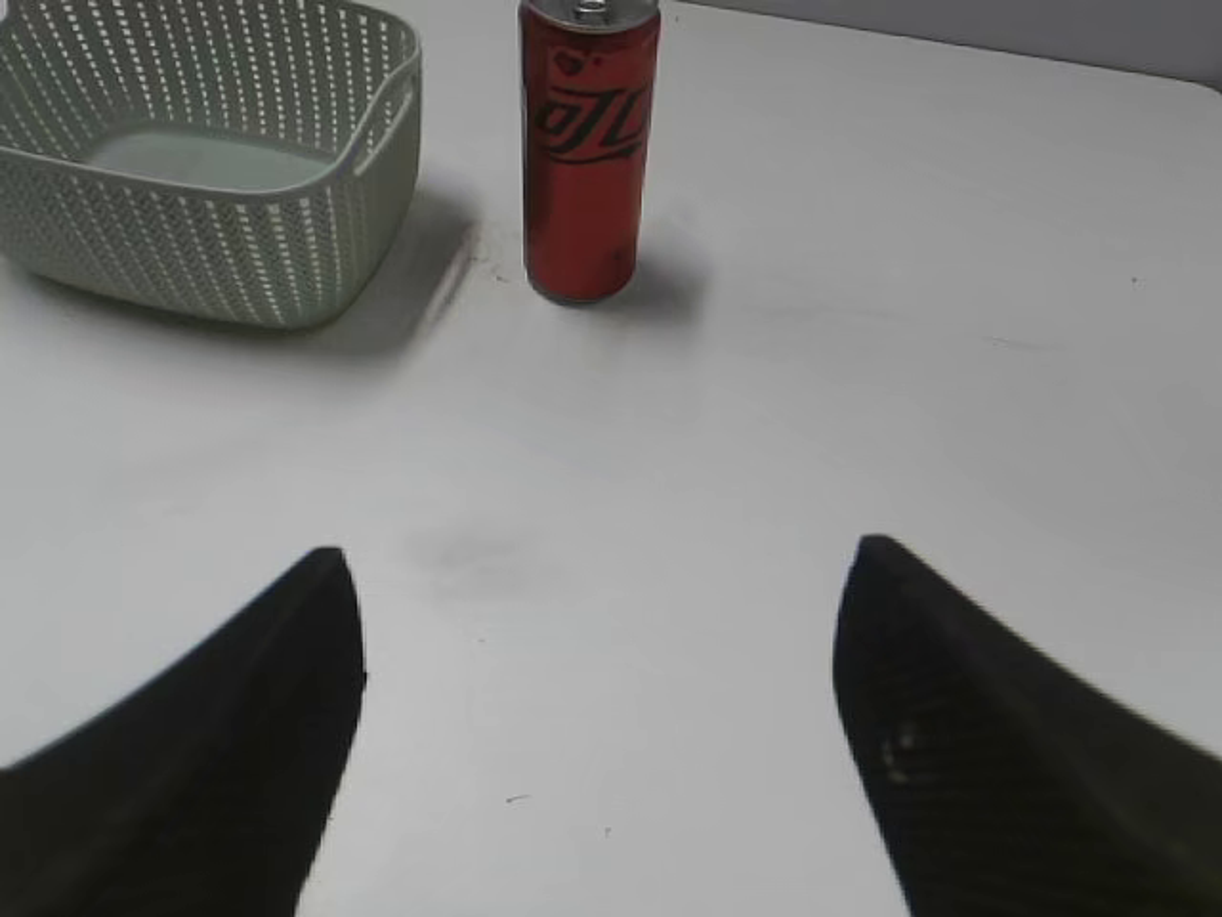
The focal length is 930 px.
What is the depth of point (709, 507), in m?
0.377
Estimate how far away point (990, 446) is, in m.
0.404
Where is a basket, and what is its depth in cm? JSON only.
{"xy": [212, 161], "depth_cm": 49.3}
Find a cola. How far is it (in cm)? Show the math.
Location: (590, 149)
Edge pixels: (524, 152), (646, 152)
Apparent size = 646 - 524 = 122 px
Physical size ~ 5.1 cm
Depth = focal length * physical size / apparent size = 930 * 5.1 / 122 = 38.9 cm
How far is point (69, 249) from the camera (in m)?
0.388
